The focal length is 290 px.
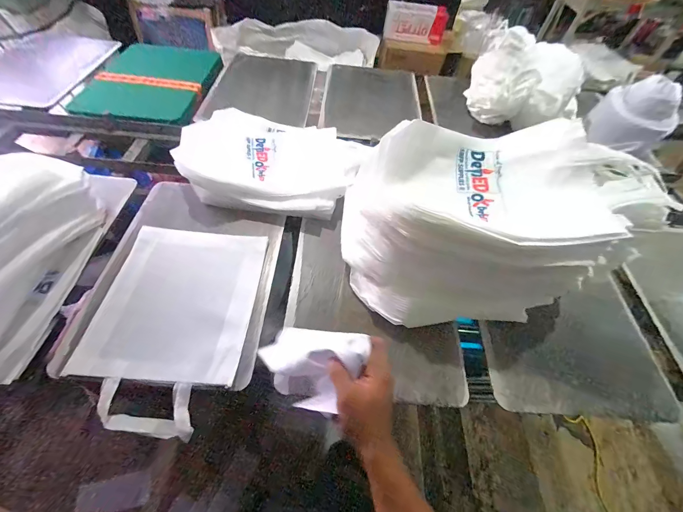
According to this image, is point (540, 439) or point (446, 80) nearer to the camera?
point (540, 439)

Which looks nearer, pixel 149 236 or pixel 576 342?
pixel 576 342

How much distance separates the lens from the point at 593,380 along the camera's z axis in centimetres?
63.1

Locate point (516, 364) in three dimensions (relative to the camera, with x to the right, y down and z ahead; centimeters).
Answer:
(39.8, 24.8, 65.8)

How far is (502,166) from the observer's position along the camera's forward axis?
655 millimetres

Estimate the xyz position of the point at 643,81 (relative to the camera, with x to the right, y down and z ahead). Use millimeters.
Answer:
(999, -577, 957)

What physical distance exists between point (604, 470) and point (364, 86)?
6.559 ft

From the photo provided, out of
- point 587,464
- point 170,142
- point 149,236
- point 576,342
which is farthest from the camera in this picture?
point 587,464

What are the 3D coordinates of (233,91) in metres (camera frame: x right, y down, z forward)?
(-0.511, -0.783, 1.374)

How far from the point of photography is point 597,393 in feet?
2.05

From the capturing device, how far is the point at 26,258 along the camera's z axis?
639mm

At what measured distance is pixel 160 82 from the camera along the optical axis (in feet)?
4.11

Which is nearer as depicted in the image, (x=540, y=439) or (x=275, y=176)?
(x=275, y=176)

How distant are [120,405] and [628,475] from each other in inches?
75.73

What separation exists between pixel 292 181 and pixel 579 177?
0.68 m

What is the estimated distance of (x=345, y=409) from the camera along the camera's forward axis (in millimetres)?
337

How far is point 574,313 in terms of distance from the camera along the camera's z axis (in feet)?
2.28

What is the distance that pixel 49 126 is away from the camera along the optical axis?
121.0 cm

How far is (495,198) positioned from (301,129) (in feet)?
2.35

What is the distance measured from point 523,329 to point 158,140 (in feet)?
4.37

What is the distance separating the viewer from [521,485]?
4.032 ft

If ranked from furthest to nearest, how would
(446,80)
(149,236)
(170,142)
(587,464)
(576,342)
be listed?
(446,80), (587,464), (170,142), (149,236), (576,342)

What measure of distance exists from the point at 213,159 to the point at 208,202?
0.12 meters
